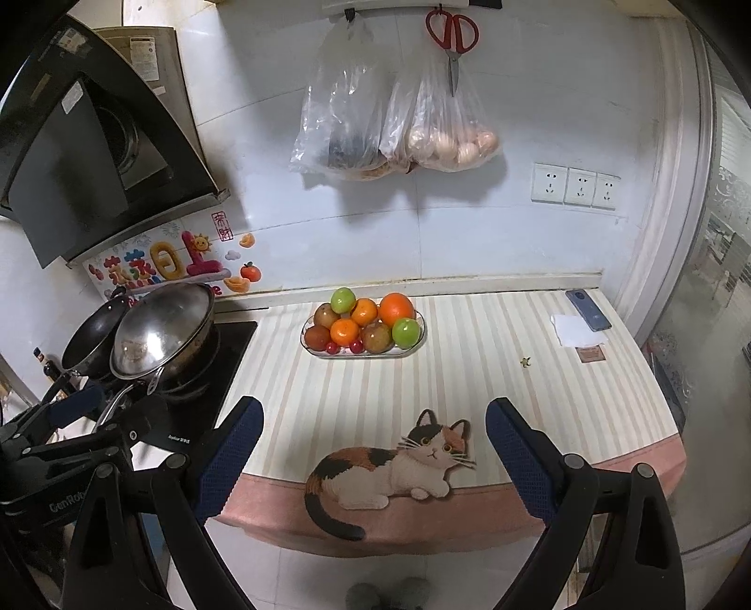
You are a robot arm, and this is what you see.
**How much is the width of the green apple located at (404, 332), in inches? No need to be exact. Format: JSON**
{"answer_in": 2}

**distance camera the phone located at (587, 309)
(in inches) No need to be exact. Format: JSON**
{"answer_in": 24}

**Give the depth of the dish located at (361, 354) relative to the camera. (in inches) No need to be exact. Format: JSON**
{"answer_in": 24}

